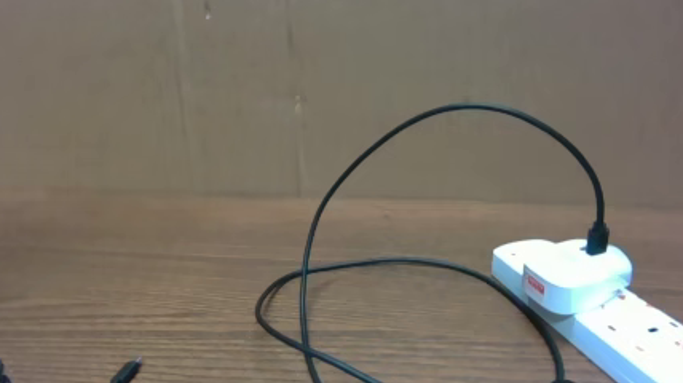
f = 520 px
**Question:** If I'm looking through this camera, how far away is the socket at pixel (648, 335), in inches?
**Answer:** Around 13.9 in.

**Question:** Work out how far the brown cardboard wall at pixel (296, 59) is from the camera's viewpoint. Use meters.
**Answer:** Somewhere near 0.601 m.

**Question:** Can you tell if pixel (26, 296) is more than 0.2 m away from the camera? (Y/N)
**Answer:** Y

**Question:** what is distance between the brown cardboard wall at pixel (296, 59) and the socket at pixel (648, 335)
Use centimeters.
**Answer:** Approximately 43.1 cm.

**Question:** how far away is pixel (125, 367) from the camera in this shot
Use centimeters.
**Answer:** About 36.5 cm.

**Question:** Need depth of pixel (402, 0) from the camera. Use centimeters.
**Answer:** About 56.2 cm.

